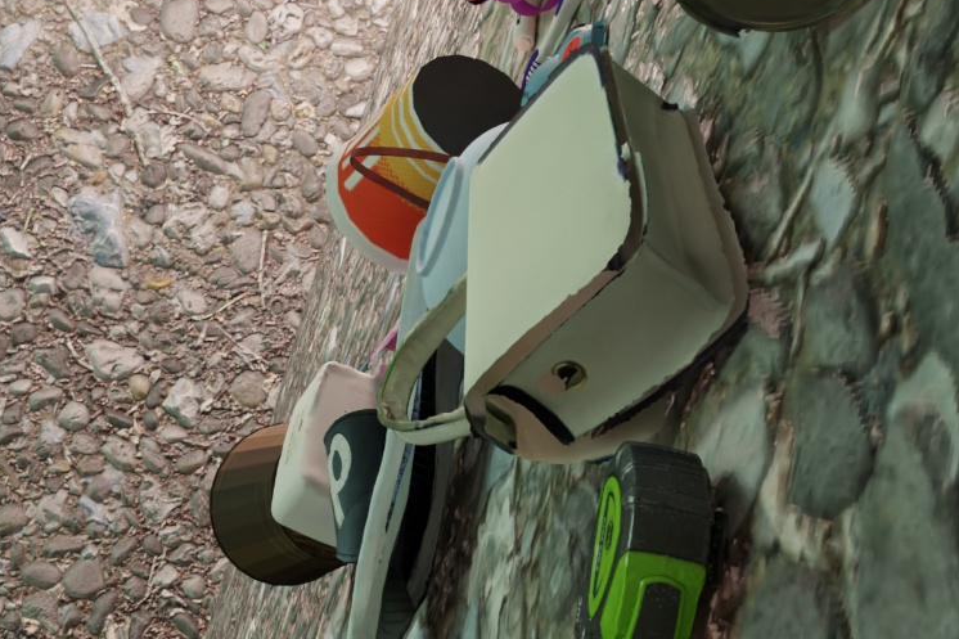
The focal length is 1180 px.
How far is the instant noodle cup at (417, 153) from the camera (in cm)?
83.0
